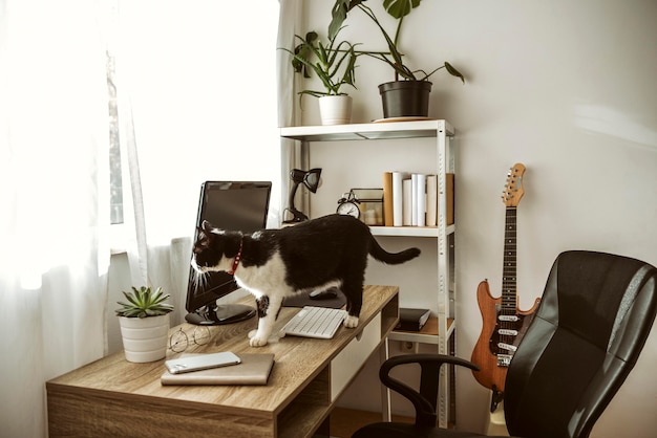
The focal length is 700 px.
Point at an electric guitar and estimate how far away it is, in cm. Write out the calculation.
Pixel: (505, 305)
Edge pixels: (492, 408), (517, 165)
Apparent size = sqrt((517 - 492)**2 + (408 - 165)**2) = 244 px
Actual size ~ 88.7 cm
Distance from the camera = focal length * actual size / apparent size = 700 * 88.7 / 244 = 254.5 cm
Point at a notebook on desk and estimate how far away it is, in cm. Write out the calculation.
Pixel: (228, 374)
Edge pixels: (161, 381), (273, 366)
Apparent size = sqrt((273 - 161)**2 + (381 - 366)**2) = 113 px
Actual size ~ 25.8 cm
Distance from the camera = focal length * actual size / apparent size = 700 * 25.8 / 113 = 159.8 cm
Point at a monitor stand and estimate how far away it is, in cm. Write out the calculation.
Pixel: (220, 314)
Edge pixels: (185, 319), (254, 310)
Apparent size = sqrt((254 - 185)**2 + (319 - 310)**2) = 70 px
Actual size ~ 20.8 cm
Distance from the camera = focal length * actual size / apparent size = 700 * 20.8 / 70 = 208.0 cm
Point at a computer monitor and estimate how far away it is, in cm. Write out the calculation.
Pixel: (230, 217)
Edge pixels: (207, 324), (240, 181)
Apparent size = sqrt((240 - 207)**2 + (324 - 181)**2) = 147 px
Actual size ~ 42.5 cm
Distance from the camera = focal length * actual size / apparent size = 700 * 42.5 / 147 = 202.4 cm
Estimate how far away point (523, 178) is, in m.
2.65
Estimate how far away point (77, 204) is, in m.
1.75
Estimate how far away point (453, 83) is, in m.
2.72
